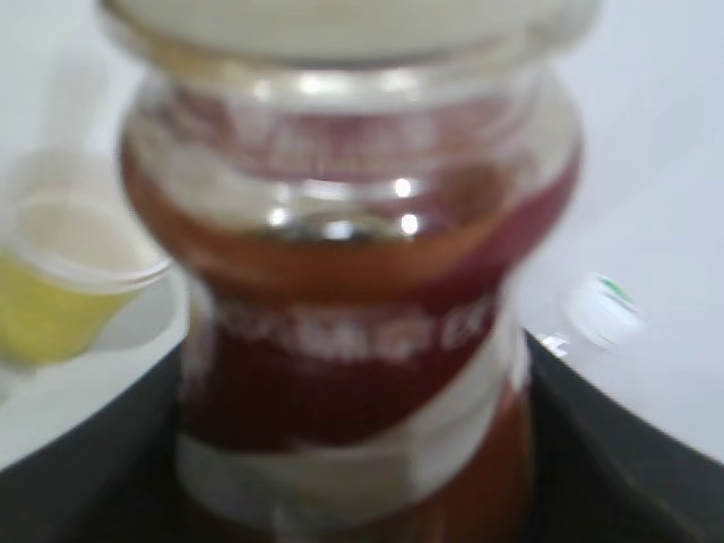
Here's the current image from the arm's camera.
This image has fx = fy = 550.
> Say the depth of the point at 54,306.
Approximately 9.3 inches
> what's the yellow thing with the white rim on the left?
a cup
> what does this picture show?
a blurry close-up of a clear container with reddish-brown contents and a dark red and white label, with a yellow cup and a white cap behind it on a pale background.
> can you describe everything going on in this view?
a blurry close-up shows a clear container with reddish-brown contents, a pale lid and a dark red and white label, filling the middle of the frame. behind it on the left is a yellow cup with a white rim, and on the right there's a small white cap with a bit of green on it. the background is pale, and dark gripper parts show at the bottom corners.
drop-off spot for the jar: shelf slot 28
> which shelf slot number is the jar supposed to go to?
it's supposed to go to shelf slot 28.
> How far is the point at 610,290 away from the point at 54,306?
Approximately 12.4 inches
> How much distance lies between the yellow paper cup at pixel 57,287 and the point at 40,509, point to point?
Approximately 7.4 inches
